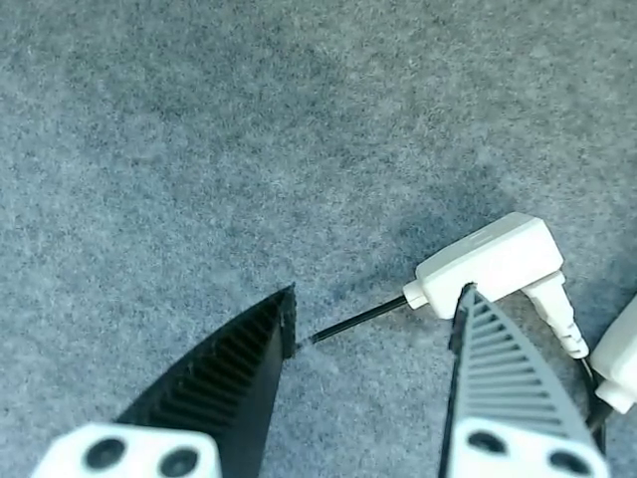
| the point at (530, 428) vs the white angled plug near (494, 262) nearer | The point at (530, 428) |
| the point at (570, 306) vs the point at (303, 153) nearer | The point at (570, 306) |
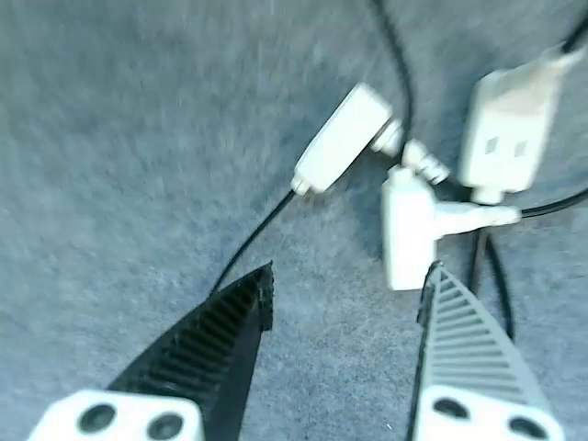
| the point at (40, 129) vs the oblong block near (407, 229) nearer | The oblong block near (407, 229) |
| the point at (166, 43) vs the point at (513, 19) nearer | The point at (513, 19) |
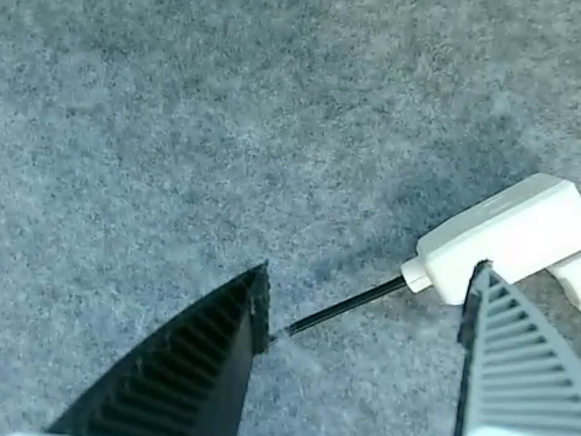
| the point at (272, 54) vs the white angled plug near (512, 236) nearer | The white angled plug near (512, 236) |
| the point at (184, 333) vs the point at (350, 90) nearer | The point at (184, 333) |
